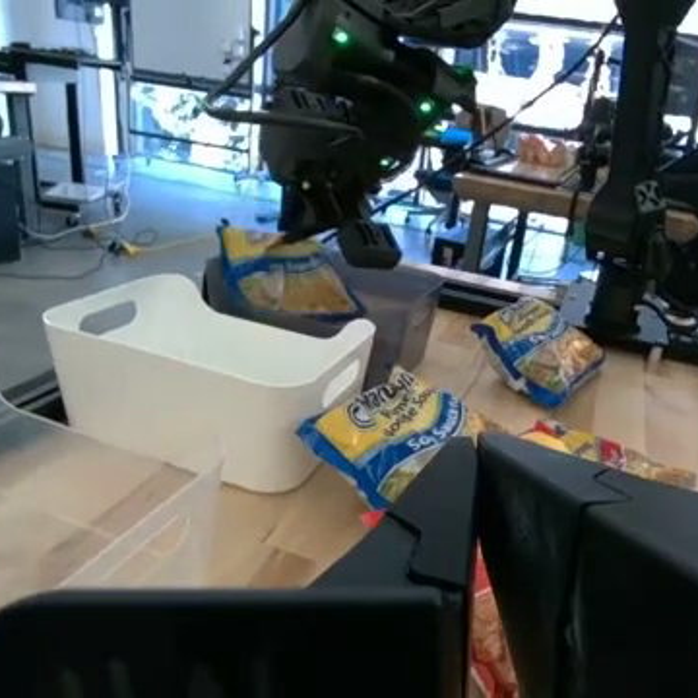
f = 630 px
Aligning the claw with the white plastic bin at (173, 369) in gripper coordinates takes 16 cm left and 8 cm down.
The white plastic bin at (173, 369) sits 31 cm from the gripper's fingertips.
